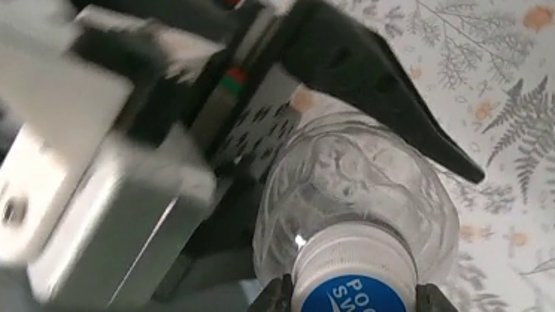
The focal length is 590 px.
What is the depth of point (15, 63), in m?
0.101
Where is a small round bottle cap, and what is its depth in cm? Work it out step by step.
Location: (354, 272)
Endpoints: (295, 298), (414, 301)
Span in the image = √((414 - 295)² + (301 - 298)²) = 119 px
Physical span ≈ 2.6 cm
Depth = focal length · physical span / span in the image = 590 · 2.6 / 119 = 12.9 cm
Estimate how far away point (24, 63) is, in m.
0.101
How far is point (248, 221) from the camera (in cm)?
21.6
